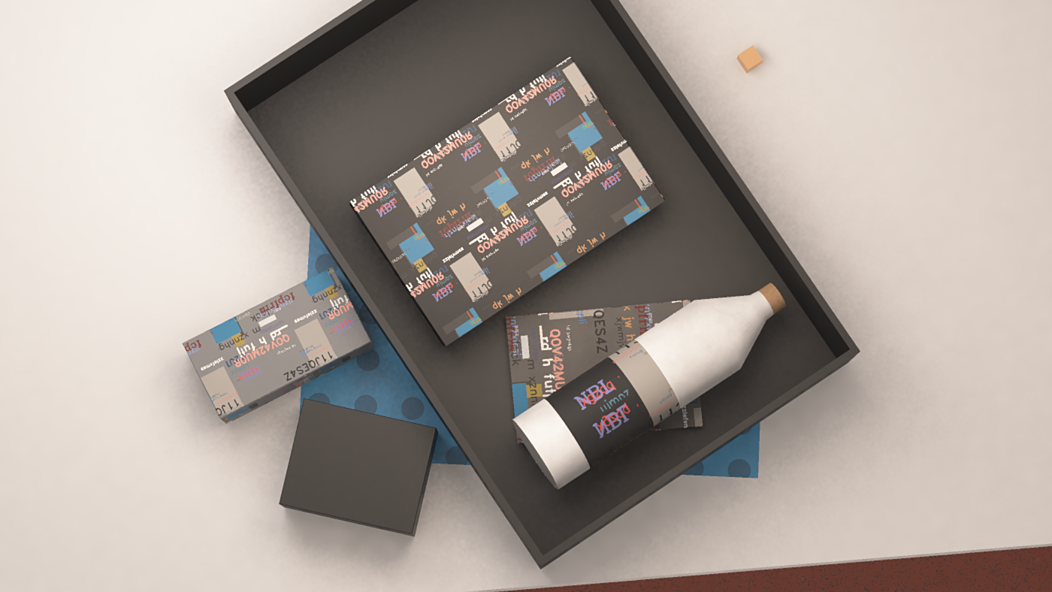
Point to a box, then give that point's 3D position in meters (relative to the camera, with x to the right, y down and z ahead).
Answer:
(506, 201), at (-0.020, -0.100, 3.033)

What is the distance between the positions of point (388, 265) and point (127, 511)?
387mm

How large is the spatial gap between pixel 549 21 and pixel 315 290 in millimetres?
401

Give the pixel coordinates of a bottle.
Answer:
[643,383]

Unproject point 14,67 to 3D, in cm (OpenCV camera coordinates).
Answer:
(-56.1, -25.1, 312.4)

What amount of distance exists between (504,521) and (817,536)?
0.337 m

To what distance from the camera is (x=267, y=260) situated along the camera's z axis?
309.6 centimetres

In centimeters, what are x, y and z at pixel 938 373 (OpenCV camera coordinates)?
(44.6, 8.4, 308.0)

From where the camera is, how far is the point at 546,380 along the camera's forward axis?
10.053ft

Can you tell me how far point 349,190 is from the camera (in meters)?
3.103

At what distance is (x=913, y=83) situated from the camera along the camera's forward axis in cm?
312.0

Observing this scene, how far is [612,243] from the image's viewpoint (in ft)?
10.154

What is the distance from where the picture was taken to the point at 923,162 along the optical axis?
10.200ft

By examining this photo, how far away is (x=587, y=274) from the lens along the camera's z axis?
3091mm

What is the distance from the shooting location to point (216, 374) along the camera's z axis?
9.878ft

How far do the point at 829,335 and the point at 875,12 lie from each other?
14.67 inches
